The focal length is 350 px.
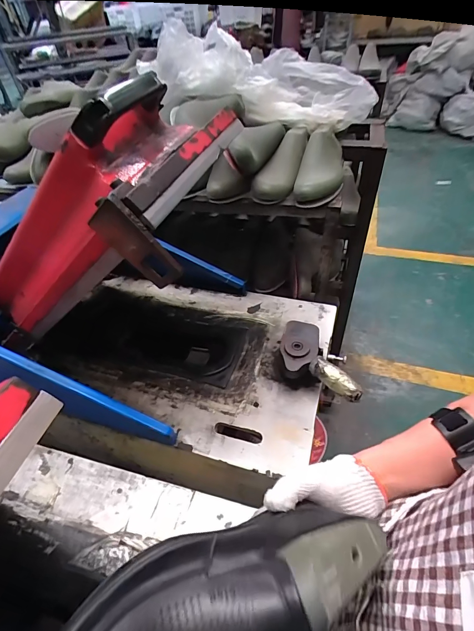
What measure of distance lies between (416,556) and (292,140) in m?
0.748

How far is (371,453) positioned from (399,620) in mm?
162

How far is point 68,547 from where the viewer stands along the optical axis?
18.56 inches

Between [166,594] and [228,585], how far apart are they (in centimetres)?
4.3

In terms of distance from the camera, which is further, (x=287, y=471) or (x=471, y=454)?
(x=287, y=471)

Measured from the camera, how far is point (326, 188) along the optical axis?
2.231ft

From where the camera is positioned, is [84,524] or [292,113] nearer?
[84,524]

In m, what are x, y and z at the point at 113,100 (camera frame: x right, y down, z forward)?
(-0.154, -0.269, 0.432)

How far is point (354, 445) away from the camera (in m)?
1.437

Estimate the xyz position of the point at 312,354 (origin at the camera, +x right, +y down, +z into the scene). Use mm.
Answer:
(129, 67, 591)

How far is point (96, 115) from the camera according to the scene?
0.350 meters

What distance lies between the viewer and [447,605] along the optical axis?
0.712 feet

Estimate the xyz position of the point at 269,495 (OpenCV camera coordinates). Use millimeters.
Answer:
(32, 180, 346)

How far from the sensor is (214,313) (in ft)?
2.553

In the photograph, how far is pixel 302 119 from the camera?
0.793m

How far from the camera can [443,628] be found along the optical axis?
21.3 centimetres

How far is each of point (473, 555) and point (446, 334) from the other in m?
1.919

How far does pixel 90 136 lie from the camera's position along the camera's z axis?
0.362 meters

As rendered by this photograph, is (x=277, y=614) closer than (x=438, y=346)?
Yes

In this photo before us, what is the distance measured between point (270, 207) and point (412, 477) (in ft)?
1.743

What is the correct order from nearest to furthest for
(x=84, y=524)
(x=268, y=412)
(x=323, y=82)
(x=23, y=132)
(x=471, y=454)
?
(x=471, y=454)
(x=84, y=524)
(x=268, y=412)
(x=23, y=132)
(x=323, y=82)

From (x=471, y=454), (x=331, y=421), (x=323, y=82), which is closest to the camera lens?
(x=471, y=454)

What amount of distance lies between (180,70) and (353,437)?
1420 mm
